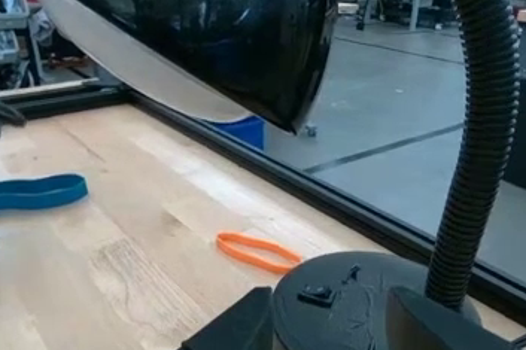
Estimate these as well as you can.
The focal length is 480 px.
From fingertips to the black lamp seen at (x=204, y=26), what's the distance in centimetres?

Something like 9.6 centimeters.

